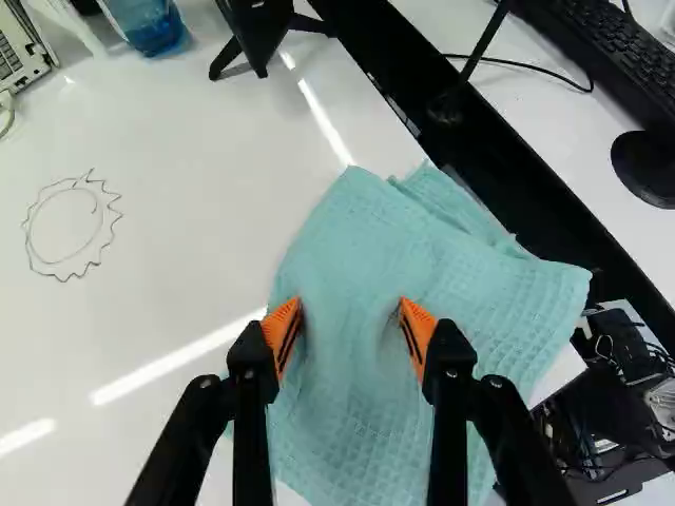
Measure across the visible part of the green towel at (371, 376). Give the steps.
Actual size ~ 26.5 cm
Edges: (295, 489), (485, 210)
Size in the image = sqrt((485 - 295)**2 + (489 - 210)**2) = 338 px
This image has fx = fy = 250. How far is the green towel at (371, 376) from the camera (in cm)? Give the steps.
Distance from the camera = focal length * actual size / size in the image = 250 * 26.5 / 338 = 19.6 cm
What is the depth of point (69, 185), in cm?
24.5
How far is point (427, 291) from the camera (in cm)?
19.8
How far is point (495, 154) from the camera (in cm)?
27.3
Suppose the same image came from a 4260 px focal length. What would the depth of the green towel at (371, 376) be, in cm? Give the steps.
Distance from the camera = focal length * actual size / size in the image = 4260 * 26.5 / 338 = 334.0 cm
